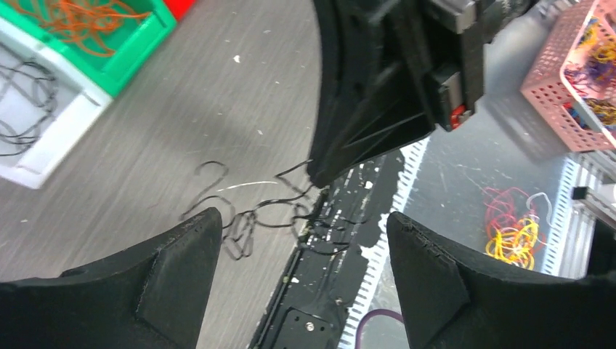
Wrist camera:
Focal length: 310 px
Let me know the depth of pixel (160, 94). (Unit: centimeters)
39.2

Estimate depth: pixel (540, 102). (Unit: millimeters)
620

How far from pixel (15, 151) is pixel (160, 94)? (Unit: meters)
0.159

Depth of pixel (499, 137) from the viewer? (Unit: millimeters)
597

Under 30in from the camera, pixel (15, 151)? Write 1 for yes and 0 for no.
1

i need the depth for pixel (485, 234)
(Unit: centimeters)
55.3

